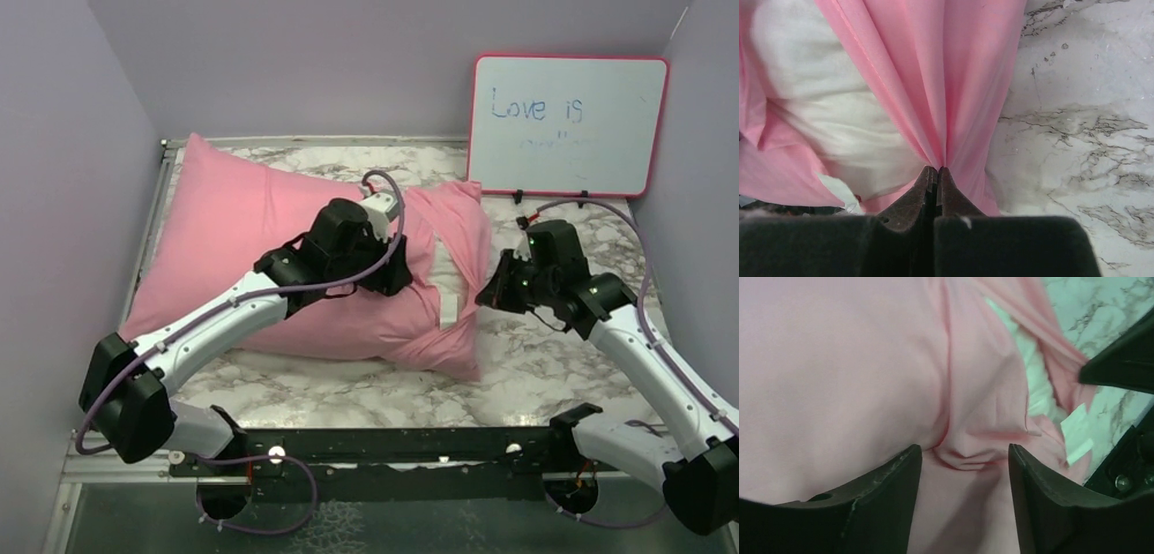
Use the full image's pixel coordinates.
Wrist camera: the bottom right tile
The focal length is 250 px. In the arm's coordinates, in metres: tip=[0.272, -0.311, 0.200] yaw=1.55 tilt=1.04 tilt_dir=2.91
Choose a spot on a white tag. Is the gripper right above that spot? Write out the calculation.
White tag: pixel (1076, 433)
Where the gripper would land: (959, 450)
Offset right in the picture: about 0.117 m
Offset up in the picture: about 0.015 m
Picture right, in the arm's axes = (cos(yaw), sin(yaw)) = (cos(1.55), sin(1.55)) = (0.021, 1.000)
Picture up, in the arm's axes = (-sin(yaw), cos(yaw)) = (-1.000, 0.021)
Move = offset right * picture right + offset up * picture up = 0.117 * (0.021, 1.000) + 0.015 * (-1.000, 0.021) = (-0.013, 0.117) m
Target = tip + move = (0.272, -0.311) + (-0.013, 0.117) = (0.259, -0.194) m
Length of the move = sqrt((-0.013)^2 + 0.117^2) = 0.118 m
Lined up (within 0.02 m)? 0.118 >= 0.02, so no
